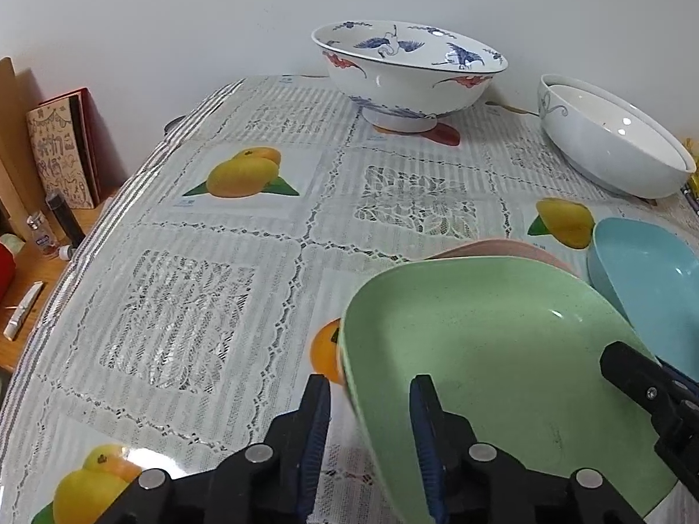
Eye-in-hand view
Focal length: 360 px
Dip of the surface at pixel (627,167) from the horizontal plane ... 68°
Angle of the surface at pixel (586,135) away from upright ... 15°
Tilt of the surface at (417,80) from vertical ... 21°
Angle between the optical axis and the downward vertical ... 41°
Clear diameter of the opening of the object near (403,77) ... 16.7 cm
